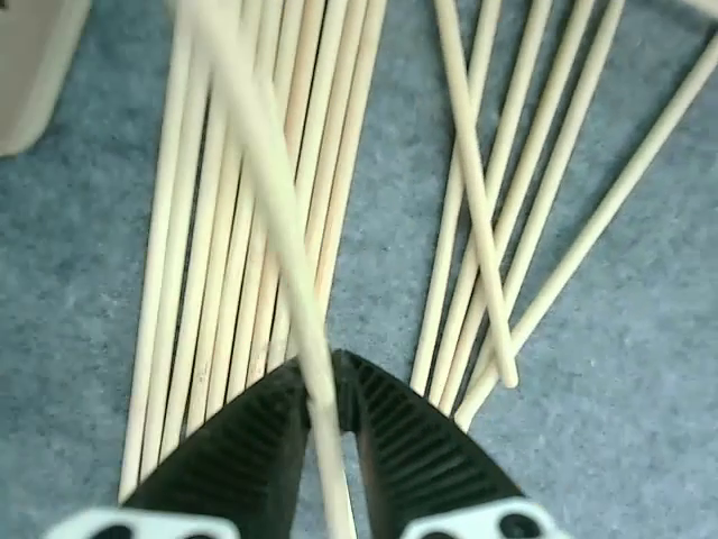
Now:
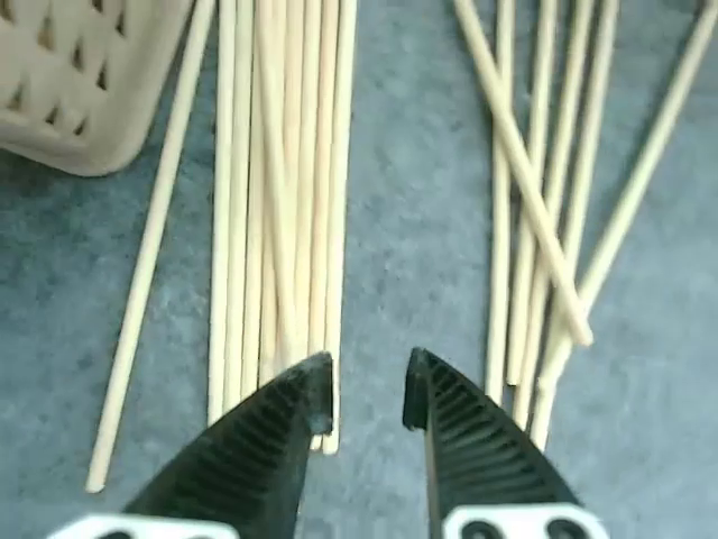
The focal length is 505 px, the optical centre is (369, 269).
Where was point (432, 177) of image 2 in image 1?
[377, 194]
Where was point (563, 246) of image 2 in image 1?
[507, 280]
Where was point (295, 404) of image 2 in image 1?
on the gripper
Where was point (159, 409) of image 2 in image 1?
[66, 406]
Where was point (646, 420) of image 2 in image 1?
[559, 452]
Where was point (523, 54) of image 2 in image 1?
[497, 63]
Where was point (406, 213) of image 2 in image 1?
[344, 230]
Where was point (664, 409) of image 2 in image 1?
[579, 444]
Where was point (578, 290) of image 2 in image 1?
[513, 327]
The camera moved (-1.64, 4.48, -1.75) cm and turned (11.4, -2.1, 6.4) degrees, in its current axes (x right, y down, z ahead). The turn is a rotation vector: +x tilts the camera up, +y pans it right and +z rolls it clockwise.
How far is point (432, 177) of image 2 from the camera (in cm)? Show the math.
Same point in image 1: (377, 194)
Lens distortion: small
Without the rotation = (377, 194) rotated by (-11.4, 2.1, -6.4) degrees = (393, 293)
Shift in y = 293 - 177 = 116 px
Pixels from centre = 293 - 269 = 24 px
Depth = (focal length * move down - pixels from centre * move ahead) / shift = (505 * 4.48 - 24 * (-1.75)) / 116 = (2262.4 - (-42)) / 116 = 2304.4 / 116 = 19.9 cm
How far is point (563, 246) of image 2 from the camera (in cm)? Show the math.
Same point in image 1: (507, 280)
Lens distortion: small
Without the rotation = (507, 280) rotated by (-11.4, 2.1, -6.4) degrees = (536, 366)
Shift in y = 366 - 246 = 120 px
Pixels from centre = 366 - 269 = 97 px
Depth = (focal length * move down - pixels from centre * move ahead) / shift = (505 * 4.48 - 97 * (-1.75)) / 120 = (2262.4 - (-169.75)) / 120 = 2432.15 / 120 = 20.3 cm
